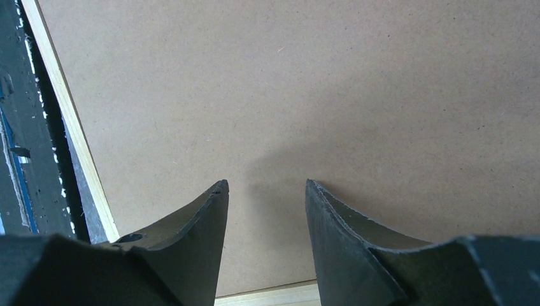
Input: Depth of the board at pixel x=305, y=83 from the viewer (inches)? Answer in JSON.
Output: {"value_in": 5.9}
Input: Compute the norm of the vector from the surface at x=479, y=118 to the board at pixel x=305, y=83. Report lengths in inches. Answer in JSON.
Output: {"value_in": 3.2}
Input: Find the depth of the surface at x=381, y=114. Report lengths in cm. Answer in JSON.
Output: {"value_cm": 13.7}
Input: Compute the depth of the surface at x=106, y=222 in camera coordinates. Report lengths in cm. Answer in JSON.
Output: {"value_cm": 22.0}
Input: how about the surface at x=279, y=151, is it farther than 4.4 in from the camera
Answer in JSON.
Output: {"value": true}
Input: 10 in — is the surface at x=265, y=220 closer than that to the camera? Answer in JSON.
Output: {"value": true}
